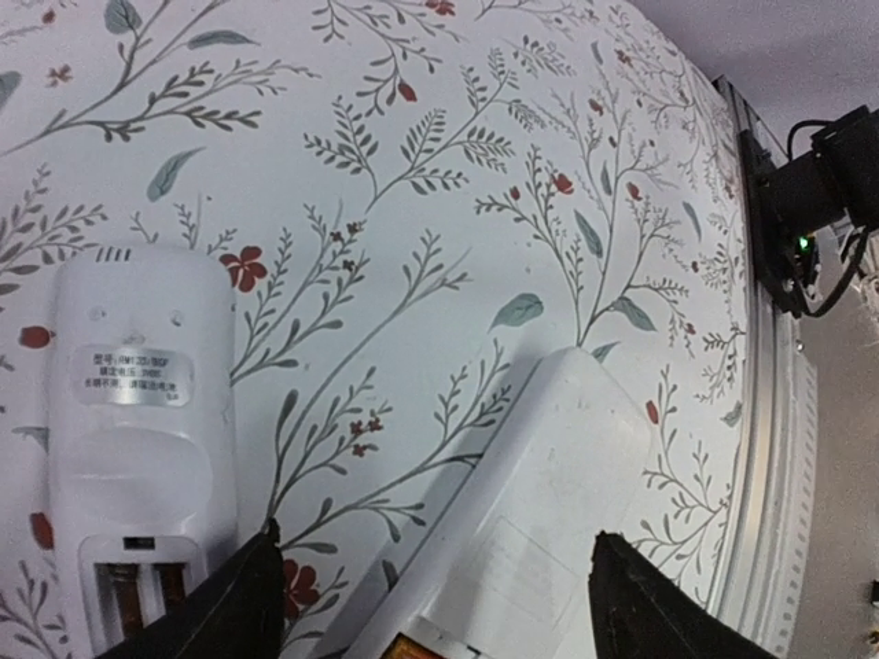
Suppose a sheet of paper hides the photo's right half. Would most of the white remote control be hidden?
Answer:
No.
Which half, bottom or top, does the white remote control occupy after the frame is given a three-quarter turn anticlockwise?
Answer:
Top.
